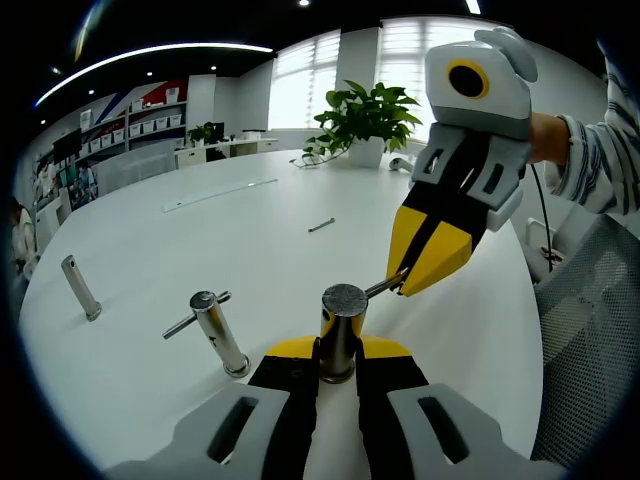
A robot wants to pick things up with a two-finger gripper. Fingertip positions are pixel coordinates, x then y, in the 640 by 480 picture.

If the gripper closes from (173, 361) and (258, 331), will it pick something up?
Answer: Yes

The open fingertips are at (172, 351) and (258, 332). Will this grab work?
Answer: Yes

